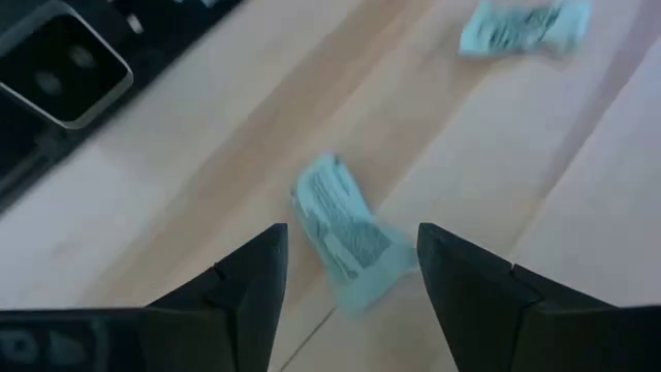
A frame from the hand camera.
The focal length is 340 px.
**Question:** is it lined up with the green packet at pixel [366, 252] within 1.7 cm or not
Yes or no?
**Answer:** Yes.

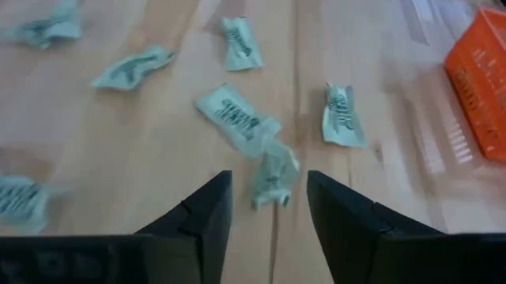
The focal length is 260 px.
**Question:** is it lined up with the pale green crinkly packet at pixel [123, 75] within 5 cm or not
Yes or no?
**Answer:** No.

